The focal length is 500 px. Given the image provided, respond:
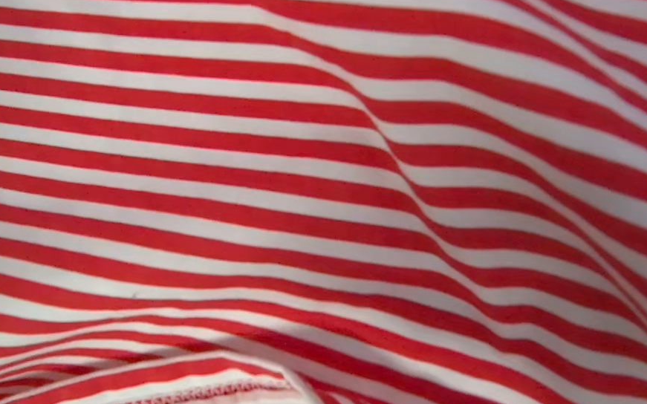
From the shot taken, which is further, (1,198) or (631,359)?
(1,198)

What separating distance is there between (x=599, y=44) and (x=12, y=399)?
20.1 cm

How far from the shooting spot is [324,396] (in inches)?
5.83

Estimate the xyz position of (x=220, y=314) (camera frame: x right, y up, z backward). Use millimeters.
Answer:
(-31, -31, -150)

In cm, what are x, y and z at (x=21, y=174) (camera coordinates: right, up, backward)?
(-9.8, 0.8, -15.4)

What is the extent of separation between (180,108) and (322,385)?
0.09 m

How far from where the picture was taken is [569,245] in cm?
13.3

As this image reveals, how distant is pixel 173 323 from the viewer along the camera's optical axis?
152mm

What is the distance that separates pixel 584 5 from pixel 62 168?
0.15 meters

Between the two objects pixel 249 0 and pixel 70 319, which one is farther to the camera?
pixel 70 319

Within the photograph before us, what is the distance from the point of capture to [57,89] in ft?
0.49

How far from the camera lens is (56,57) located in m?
0.15

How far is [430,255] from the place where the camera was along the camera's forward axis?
0.14 metres

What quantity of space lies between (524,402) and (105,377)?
0.12 m

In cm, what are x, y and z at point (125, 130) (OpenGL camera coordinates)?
(-6.1, 2.1, -14.7)

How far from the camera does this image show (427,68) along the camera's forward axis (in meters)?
0.13

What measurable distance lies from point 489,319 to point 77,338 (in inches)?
4.91

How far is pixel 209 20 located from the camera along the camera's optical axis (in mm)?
139

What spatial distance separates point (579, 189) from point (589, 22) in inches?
1.49

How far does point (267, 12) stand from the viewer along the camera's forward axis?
0.445 feet
